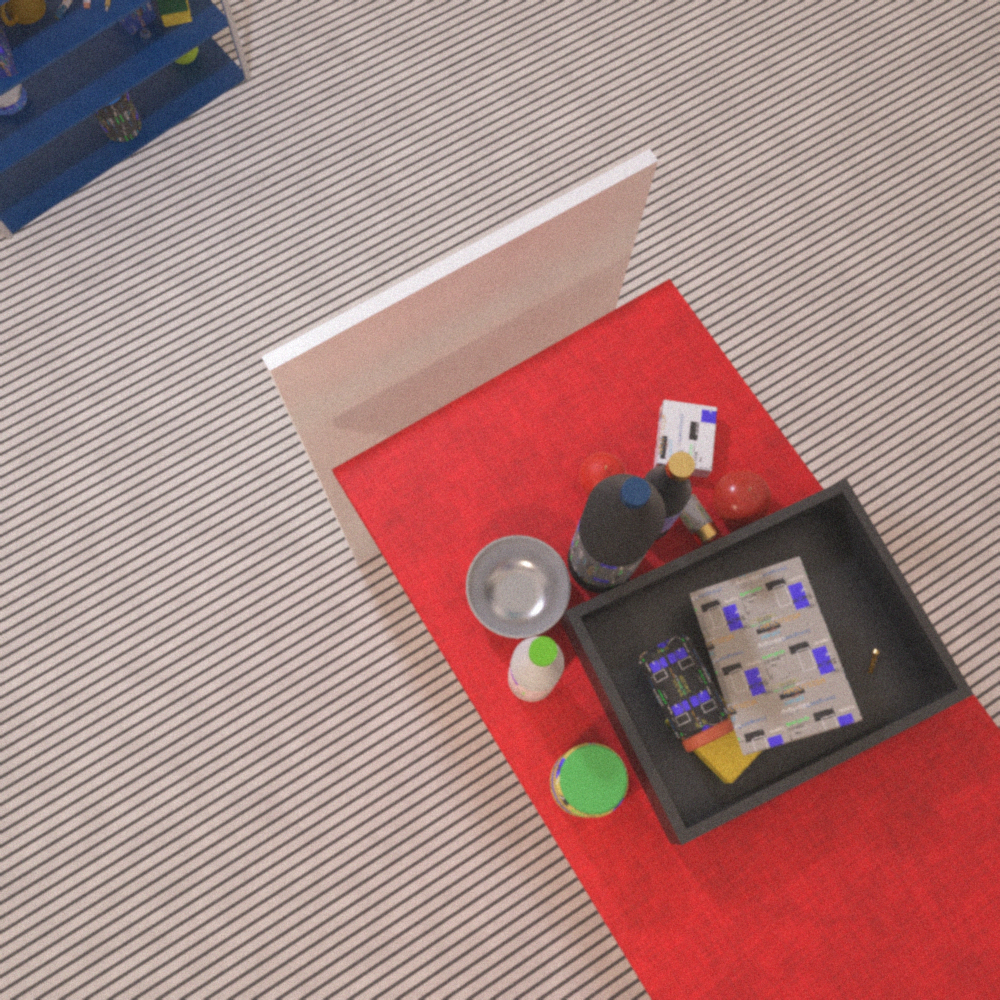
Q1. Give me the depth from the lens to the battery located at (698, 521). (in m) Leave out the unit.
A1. 1.37

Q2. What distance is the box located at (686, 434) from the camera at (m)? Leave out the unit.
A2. 1.40

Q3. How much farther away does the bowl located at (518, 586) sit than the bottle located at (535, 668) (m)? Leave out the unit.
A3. 0.22

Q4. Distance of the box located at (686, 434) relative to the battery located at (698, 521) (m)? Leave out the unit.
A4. 0.12

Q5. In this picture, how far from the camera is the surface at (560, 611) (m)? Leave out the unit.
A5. 1.32

